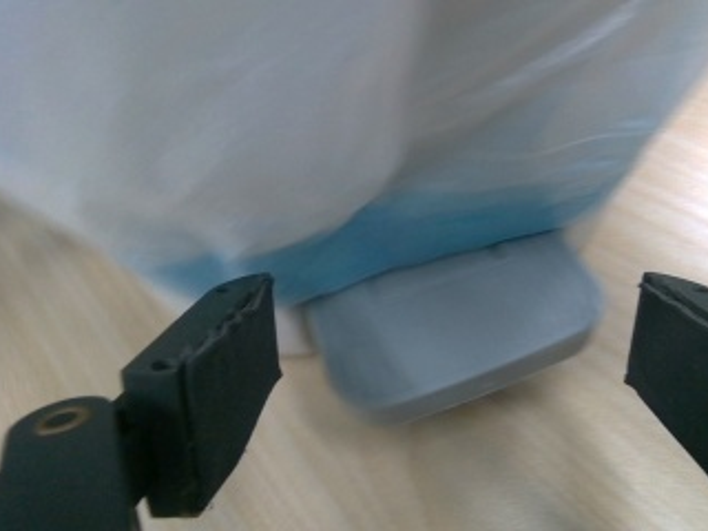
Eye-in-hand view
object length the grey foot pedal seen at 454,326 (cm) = 7.1
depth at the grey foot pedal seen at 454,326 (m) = 0.111
